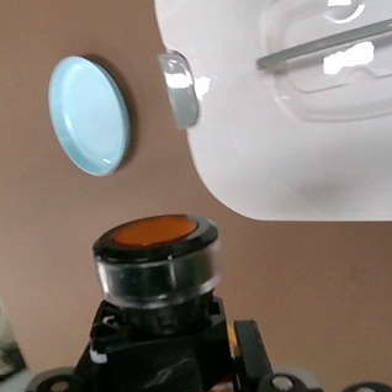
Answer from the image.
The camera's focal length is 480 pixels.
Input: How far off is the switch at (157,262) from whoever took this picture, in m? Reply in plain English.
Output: The distance from the camera to the switch at (157,262) is 0.119 metres.
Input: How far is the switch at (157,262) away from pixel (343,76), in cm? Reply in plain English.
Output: A straight line from the switch at (157,262) to pixel (343,76) would be 23.4 centimetres long.
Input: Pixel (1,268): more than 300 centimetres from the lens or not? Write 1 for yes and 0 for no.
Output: 0
